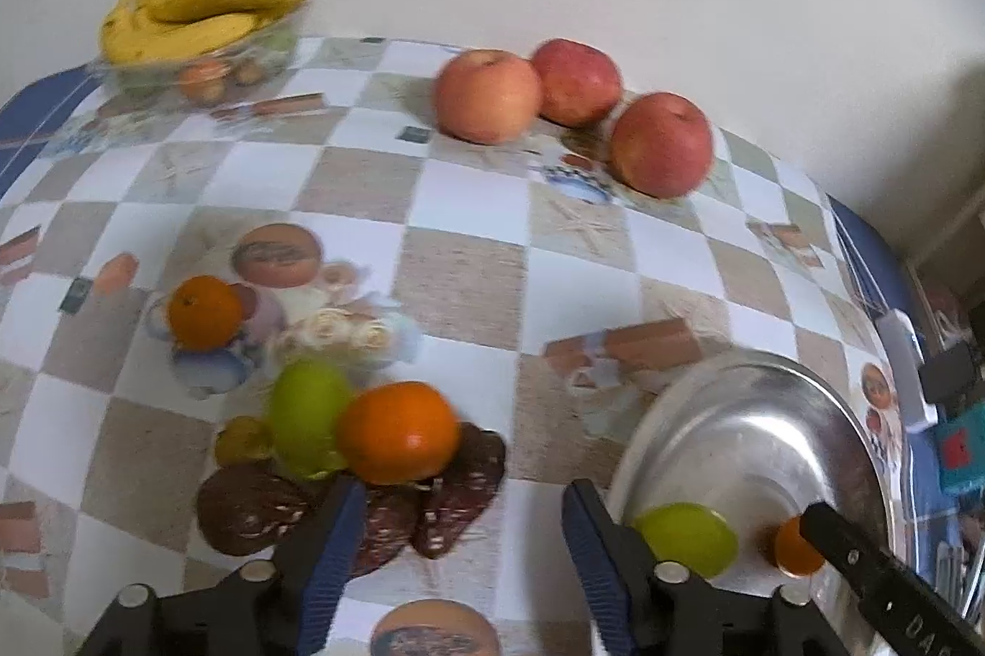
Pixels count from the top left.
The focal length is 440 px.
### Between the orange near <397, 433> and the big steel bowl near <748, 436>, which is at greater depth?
the big steel bowl

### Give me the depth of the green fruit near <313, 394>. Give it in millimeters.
159 millimeters

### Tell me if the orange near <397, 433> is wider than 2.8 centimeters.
yes

